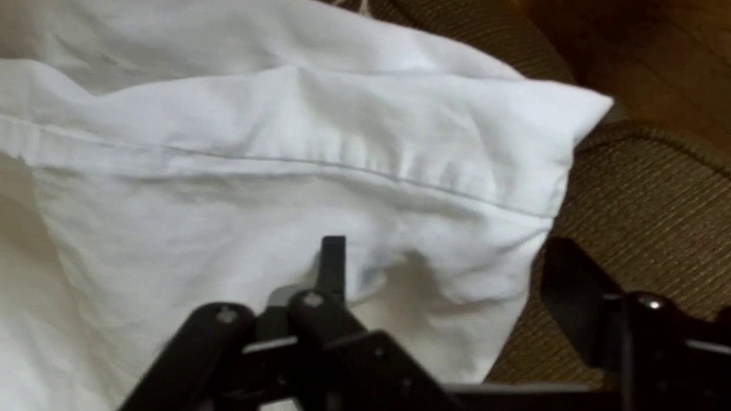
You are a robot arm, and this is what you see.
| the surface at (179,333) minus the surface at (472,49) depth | -0.050 metres |
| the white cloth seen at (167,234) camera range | 0.158 metres |
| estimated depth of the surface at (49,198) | 0.153 metres |
